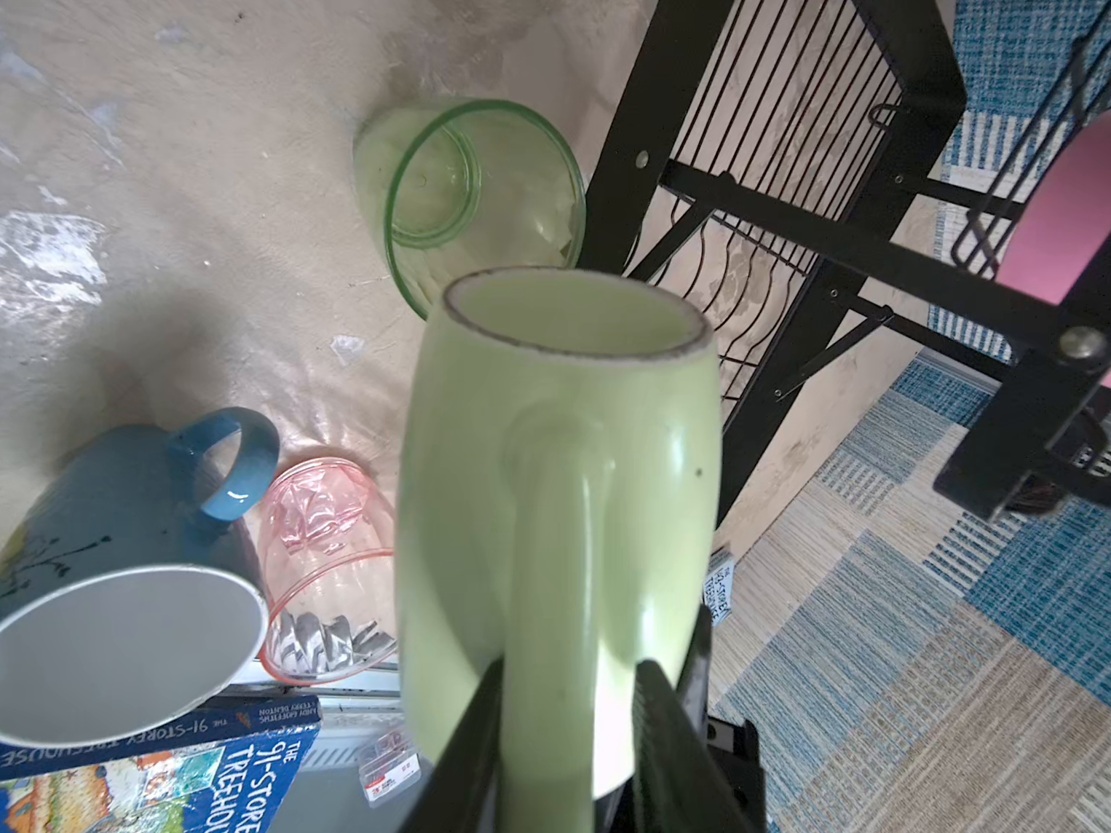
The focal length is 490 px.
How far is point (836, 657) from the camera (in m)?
0.747
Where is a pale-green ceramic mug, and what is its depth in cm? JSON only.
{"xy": [523, 443], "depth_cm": 7.8}
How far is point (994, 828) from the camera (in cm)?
59.4
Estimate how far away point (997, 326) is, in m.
0.144
